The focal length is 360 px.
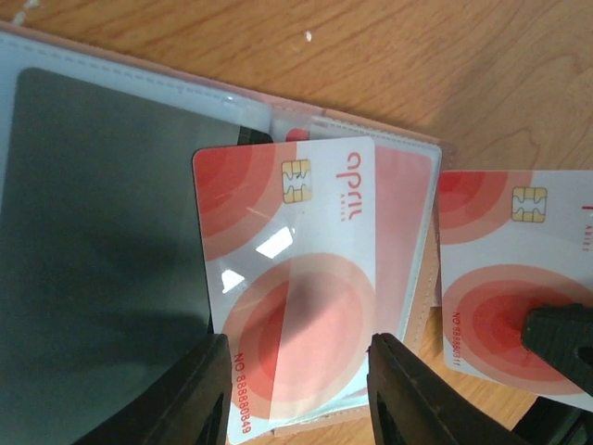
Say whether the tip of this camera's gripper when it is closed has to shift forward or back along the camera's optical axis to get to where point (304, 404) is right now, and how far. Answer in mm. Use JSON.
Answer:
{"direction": "forward", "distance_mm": 18}

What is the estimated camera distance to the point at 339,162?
102 mm

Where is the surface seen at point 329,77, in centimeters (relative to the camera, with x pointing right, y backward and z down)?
(1.1, -10.9, -4.4)

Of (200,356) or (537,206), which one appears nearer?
(200,356)

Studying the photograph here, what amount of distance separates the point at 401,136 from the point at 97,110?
84 millimetres

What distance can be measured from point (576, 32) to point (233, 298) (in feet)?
0.61

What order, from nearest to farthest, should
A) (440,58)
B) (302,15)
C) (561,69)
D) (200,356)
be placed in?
(200,356), (302,15), (440,58), (561,69)

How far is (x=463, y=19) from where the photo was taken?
0.13m

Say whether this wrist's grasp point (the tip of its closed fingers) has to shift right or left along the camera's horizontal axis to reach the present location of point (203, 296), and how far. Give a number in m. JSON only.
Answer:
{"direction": "left", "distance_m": 0.024}

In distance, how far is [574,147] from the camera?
17.3 cm

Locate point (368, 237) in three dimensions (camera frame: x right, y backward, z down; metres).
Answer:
(0.023, -0.113, 0.004)

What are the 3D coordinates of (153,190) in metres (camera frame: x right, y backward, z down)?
(-0.031, -0.079, -0.007)

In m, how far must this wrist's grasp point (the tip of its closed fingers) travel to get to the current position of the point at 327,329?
0.02

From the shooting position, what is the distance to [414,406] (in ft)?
0.20

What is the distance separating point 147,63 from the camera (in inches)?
3.40

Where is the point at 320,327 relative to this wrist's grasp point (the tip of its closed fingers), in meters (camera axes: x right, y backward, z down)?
(0.007, -0.015, -0.003)

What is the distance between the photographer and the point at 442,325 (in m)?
0.15

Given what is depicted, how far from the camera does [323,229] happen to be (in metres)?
0.10

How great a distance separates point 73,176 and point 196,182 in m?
0.03

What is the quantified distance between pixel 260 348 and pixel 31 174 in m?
0.07

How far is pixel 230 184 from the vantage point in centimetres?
8.7

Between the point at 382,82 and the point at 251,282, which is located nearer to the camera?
the point at 251,282

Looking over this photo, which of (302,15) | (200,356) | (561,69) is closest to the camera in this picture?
(200,356)

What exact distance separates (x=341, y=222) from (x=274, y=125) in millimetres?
34

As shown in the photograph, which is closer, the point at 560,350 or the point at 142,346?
the point at 142,346

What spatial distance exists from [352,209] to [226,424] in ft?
0.22

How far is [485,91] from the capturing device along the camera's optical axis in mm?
139
